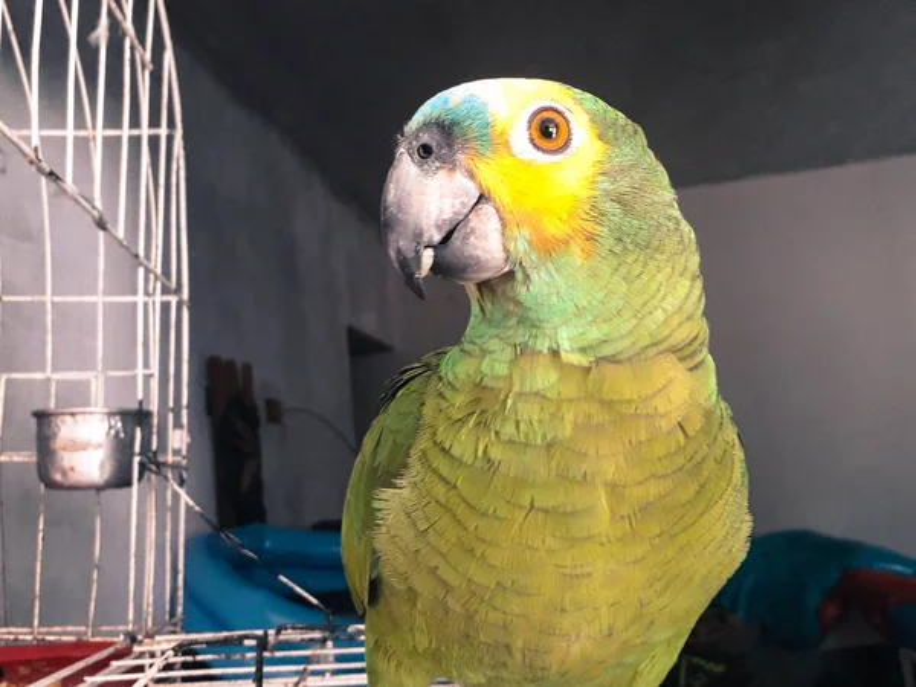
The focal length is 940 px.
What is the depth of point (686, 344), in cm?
53.2
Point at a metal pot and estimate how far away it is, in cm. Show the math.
Pixel: (90, 446)
Endpoints: (37, 452), (151, 438)
Apparent size = √((151 - 37)² + (452 - 438)²) = 115 px
True size ≈ 8.3 cm
Distance from the camera = focal length × true size / apparent size = 940 × 8.3 / 115 = 67.8 cm
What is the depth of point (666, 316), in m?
0.523
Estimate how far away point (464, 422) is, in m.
0.536
